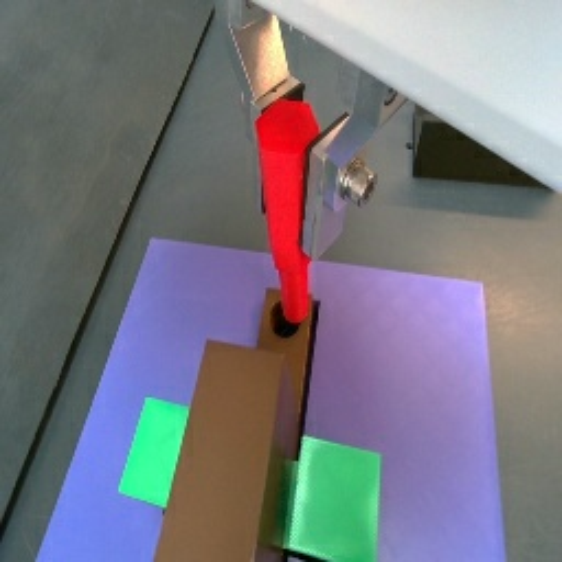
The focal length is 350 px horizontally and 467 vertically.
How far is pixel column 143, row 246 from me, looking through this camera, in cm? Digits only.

33.0

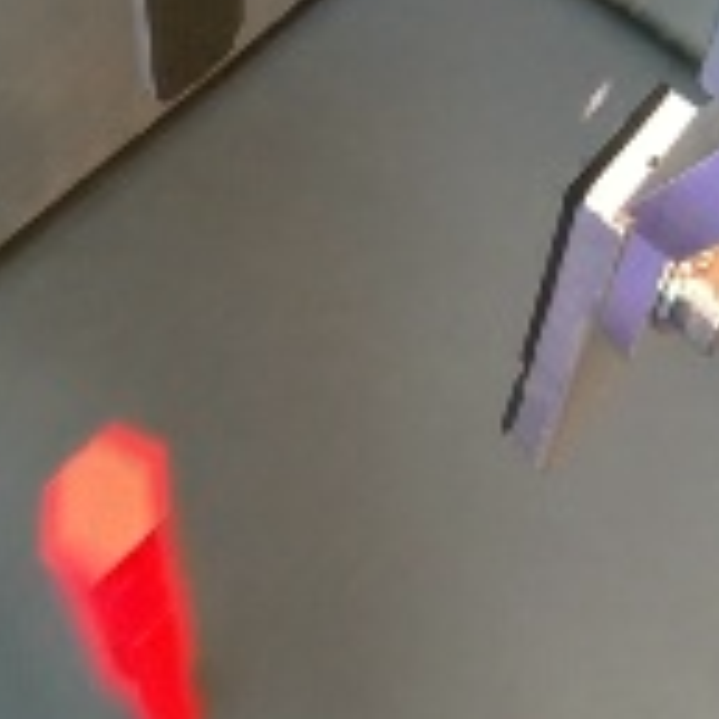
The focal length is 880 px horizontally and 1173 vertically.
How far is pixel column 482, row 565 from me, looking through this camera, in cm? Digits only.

27.2

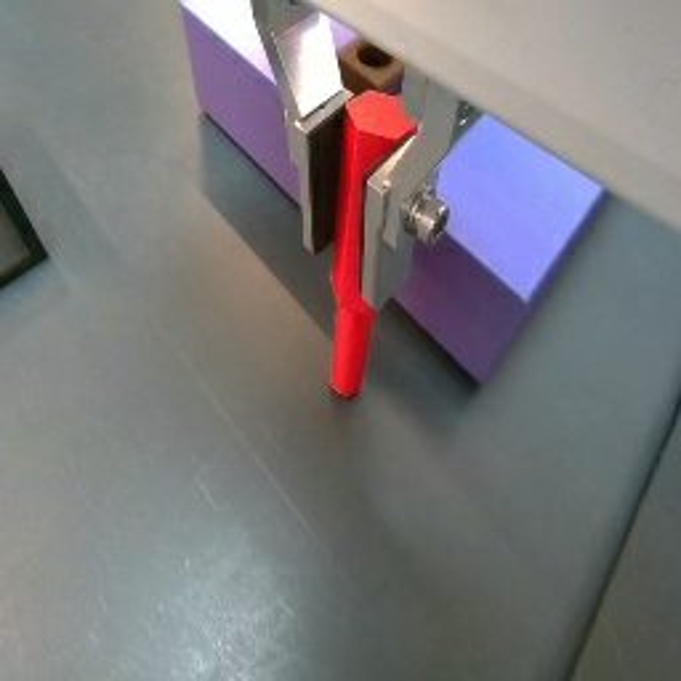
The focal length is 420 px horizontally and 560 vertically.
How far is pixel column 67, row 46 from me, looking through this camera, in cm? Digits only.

30.7

